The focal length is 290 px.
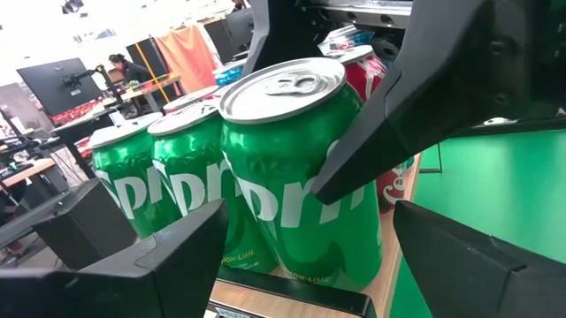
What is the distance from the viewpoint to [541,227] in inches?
13.32

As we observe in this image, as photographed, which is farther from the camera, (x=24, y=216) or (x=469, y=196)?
(x=24, y=216)

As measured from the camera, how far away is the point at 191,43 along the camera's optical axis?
4771 mm

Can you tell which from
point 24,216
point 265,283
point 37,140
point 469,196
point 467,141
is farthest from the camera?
point 37,140

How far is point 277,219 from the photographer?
4.66 inches

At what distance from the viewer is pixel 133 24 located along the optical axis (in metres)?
4.640

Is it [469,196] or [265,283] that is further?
[469,196]

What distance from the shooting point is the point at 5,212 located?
80.09 inches

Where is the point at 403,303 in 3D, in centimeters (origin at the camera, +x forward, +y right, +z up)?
(31.6, 13.1, -15.8)

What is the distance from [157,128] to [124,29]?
5.534 meters

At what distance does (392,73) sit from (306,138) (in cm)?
3.4

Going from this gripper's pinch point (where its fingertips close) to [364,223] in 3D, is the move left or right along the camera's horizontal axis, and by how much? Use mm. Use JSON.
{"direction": "right", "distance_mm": 26}

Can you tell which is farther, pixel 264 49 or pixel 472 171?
pixel 472 171

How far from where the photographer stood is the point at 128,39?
4635 mm

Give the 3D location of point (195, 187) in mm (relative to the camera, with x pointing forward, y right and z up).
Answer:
(162, -51, -15)

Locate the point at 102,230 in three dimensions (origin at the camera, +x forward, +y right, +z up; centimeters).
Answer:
(196.6, -127.0, -48.1)

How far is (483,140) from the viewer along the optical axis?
1.763 feet

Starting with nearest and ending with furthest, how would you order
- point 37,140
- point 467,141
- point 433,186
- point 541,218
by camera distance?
point 541,218 → point 433,186 → point 467,141 → point 37,140

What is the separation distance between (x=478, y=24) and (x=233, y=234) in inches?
6.37

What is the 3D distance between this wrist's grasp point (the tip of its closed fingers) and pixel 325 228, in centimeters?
1.5

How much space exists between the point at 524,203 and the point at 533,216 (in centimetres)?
2.7

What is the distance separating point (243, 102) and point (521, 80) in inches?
3.60

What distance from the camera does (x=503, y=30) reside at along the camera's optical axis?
0.075 metres

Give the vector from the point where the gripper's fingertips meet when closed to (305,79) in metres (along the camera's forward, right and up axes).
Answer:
(0.004, -0.002, 0.051)

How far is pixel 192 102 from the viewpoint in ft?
0.791

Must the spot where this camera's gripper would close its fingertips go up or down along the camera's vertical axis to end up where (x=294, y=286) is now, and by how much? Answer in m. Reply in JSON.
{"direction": "down", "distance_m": 0.052}

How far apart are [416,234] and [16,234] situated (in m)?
2.588
